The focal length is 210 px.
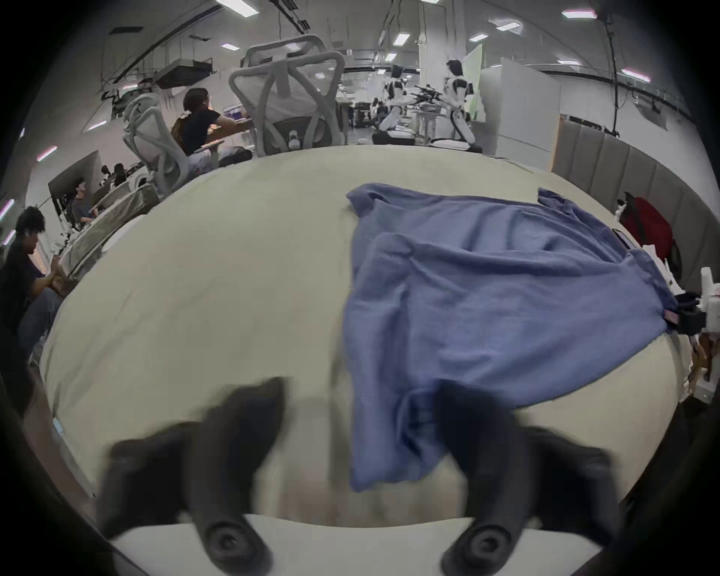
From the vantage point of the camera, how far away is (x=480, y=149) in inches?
83.49

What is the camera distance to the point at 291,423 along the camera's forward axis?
0.104 m

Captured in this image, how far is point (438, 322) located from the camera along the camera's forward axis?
14.9 centimetres

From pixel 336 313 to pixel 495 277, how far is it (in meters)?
0.146

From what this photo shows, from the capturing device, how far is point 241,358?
5.22 inches

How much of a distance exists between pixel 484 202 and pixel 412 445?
0.340m

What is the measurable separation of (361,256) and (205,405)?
0.591 feet

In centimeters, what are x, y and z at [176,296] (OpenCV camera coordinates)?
(-20.6, 0.8, 18.0)

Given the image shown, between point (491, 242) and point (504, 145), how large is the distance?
3.204 meters

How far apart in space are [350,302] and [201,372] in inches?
4.97

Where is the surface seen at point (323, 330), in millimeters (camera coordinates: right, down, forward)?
(-27, 30, 150)

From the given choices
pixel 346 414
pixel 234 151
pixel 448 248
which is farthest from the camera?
pixel 234 151

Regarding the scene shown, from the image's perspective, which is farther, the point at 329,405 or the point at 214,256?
the point at 214,256

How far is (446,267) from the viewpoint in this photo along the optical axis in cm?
17.9

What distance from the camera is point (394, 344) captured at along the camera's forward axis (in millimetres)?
151

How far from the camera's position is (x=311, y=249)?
0.223m

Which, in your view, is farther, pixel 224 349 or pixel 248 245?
pixel 248 245

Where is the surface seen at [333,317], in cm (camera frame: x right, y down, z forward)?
(-2.1, 2.1, 15.9)

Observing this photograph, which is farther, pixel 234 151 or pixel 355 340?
pixel 234 151

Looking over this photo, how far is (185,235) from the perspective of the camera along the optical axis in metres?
0.290

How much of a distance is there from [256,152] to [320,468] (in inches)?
52.69

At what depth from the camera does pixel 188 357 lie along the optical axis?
130mm

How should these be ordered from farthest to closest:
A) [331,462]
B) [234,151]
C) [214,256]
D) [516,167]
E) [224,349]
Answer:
[234,151], [516,167], [214,256], [224,349], [331,462]
